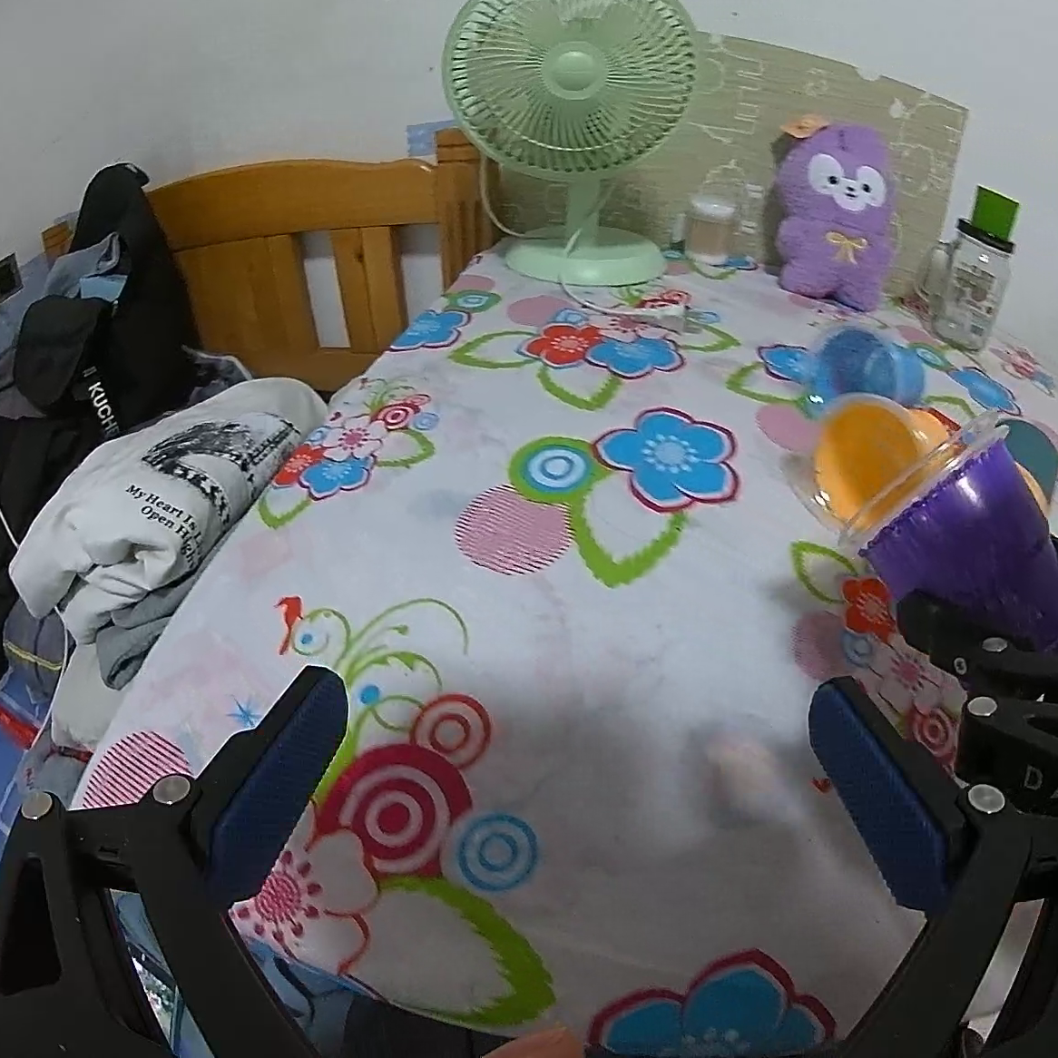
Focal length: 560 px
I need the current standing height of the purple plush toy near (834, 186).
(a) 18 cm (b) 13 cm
(a)
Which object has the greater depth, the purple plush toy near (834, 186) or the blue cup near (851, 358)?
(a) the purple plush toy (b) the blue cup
(a)
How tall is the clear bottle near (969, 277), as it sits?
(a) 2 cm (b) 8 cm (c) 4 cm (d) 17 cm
(d)
